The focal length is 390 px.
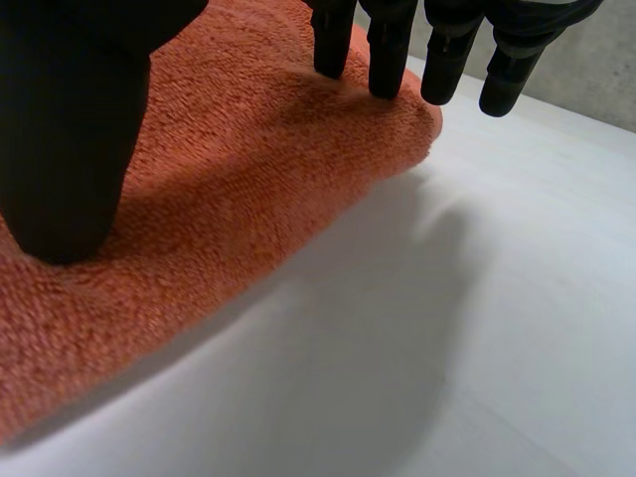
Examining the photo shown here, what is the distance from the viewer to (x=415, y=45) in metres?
0.623

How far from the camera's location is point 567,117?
0.475m

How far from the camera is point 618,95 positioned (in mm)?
486

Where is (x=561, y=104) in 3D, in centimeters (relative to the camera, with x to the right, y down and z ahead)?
(33.6, -17.7, 52.7)

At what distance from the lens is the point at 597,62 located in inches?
19.23

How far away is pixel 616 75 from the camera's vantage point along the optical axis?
1.578 feet

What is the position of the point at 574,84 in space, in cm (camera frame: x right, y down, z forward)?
(34.3, -19.8, 51.0)

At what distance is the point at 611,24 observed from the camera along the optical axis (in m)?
0.469

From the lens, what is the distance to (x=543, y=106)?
1.631 feet

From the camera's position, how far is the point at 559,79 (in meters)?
0.518

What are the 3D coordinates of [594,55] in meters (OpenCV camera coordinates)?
(0.352, -0.227, 0.488)

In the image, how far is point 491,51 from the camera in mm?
556
